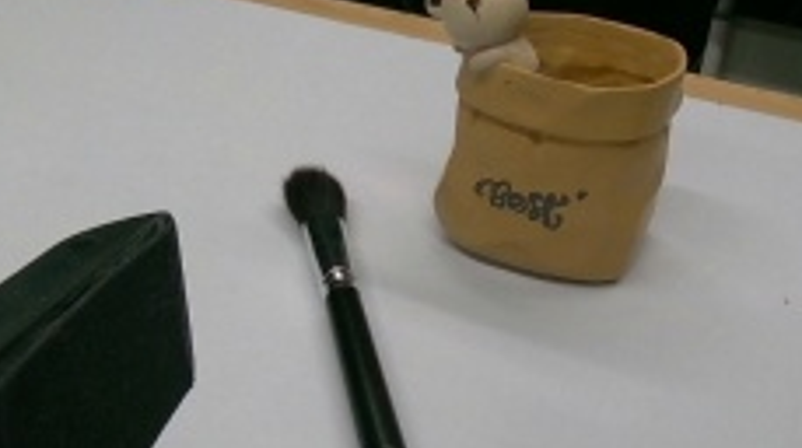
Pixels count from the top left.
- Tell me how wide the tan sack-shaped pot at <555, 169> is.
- 7.3cm
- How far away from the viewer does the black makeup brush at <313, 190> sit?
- 29.3cm
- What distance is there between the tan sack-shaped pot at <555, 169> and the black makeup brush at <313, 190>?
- 9.9cm
